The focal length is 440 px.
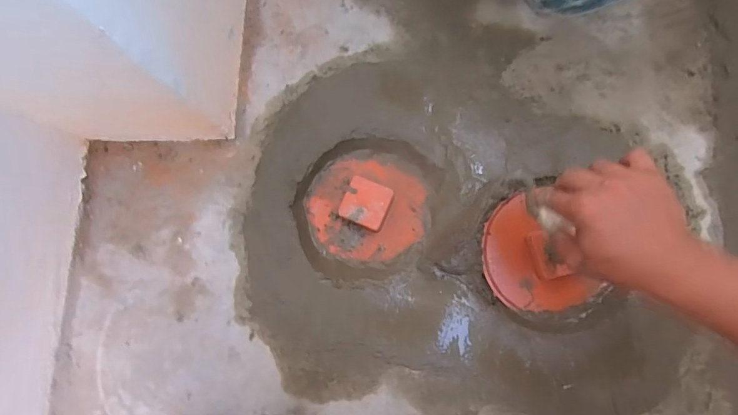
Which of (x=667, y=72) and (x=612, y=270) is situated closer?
(x=612, y=270)

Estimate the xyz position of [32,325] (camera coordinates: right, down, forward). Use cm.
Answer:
(-39.5, 13.8, 51.8)

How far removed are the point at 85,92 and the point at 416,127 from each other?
0.42 m

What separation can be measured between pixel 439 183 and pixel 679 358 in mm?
343

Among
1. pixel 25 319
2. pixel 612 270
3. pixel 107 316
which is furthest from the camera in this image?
pixel 107 316

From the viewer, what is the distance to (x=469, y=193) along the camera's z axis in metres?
0.55

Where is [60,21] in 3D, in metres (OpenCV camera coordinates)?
(-0.366, -0.221, 0.524)

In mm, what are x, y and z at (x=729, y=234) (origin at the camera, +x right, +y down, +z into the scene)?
(433, 33, 530)

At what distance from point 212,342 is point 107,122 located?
0.32 meters

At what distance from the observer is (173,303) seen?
1.846ft

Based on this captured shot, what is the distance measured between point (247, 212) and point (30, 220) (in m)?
0.24

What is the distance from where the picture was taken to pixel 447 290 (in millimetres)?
537

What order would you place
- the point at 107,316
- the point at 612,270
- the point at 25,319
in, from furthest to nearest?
the point at 107,316, the point at 25,319, the point at 612,270

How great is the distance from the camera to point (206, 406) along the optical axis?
0.54m

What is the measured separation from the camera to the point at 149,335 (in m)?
0.56

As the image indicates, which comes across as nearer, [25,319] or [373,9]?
[25,319]

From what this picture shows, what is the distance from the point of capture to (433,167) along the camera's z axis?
567 millimetres

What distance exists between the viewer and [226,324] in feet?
1.80

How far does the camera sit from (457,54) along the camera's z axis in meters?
0.58

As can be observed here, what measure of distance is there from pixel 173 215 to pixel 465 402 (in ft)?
1.42

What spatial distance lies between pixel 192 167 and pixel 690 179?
0.63m

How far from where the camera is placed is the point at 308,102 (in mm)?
589

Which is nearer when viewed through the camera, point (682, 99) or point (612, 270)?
point (612, 270)
